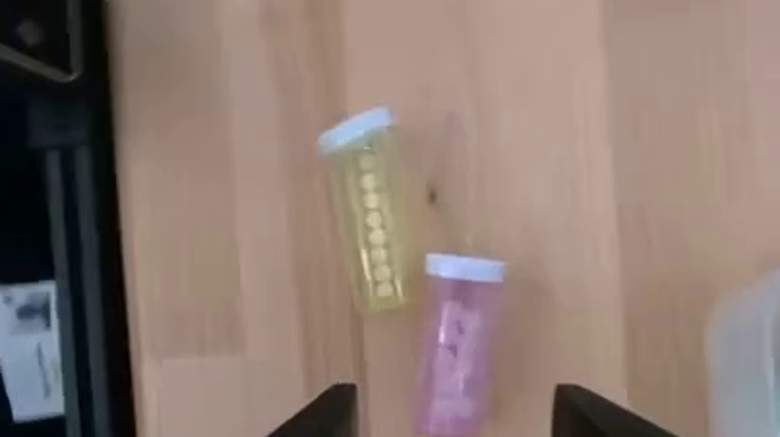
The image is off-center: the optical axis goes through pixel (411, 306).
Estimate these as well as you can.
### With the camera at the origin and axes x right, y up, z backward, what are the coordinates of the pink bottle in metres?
(0.018, 0.009, -0.214)

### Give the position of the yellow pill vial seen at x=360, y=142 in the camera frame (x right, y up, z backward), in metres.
(-0.018, 0.060, -0.231)

